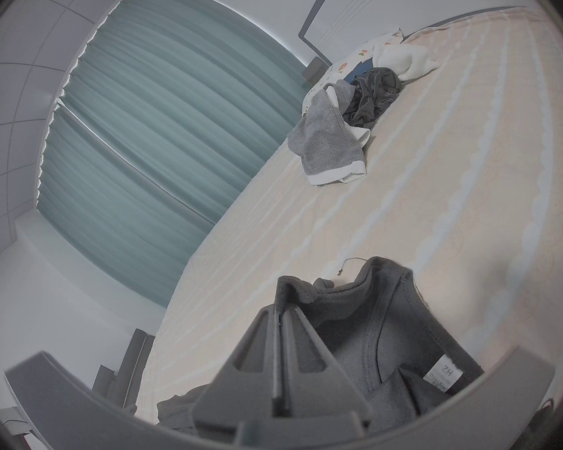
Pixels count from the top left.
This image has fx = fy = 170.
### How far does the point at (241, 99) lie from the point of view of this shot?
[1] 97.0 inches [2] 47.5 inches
2

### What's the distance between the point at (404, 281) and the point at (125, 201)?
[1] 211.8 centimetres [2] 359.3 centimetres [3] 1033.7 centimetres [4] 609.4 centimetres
1

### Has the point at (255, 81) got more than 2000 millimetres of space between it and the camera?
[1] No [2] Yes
1

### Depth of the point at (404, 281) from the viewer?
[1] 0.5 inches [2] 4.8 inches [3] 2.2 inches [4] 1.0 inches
2

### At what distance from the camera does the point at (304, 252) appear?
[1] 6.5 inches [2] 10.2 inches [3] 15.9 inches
2

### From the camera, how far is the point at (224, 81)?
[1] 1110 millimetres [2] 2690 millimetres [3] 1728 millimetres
1

